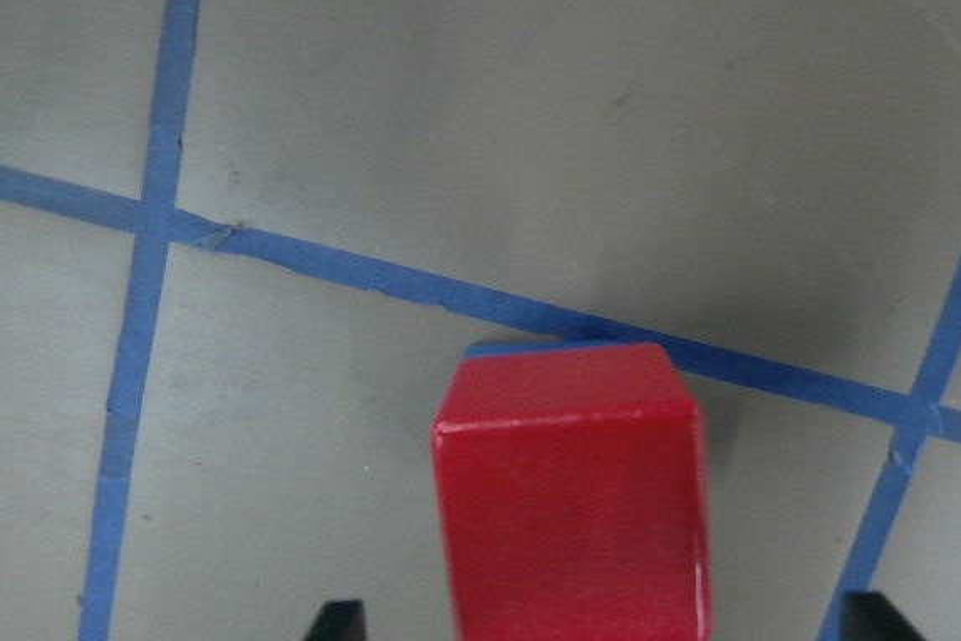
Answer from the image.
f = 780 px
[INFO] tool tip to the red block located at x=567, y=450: 41 millimeters.
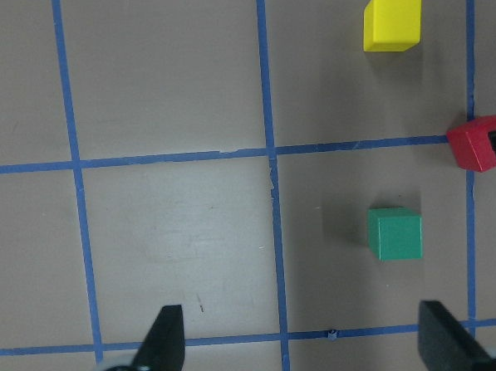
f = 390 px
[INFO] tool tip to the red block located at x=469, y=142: 342 millimeters.
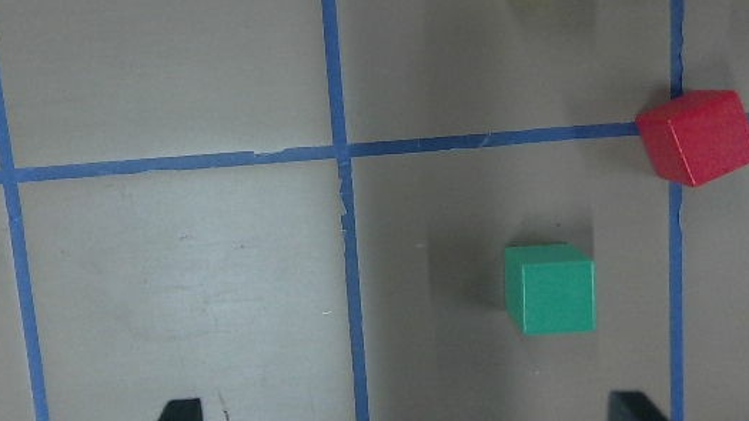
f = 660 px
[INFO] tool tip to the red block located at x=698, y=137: 351 millimeters.
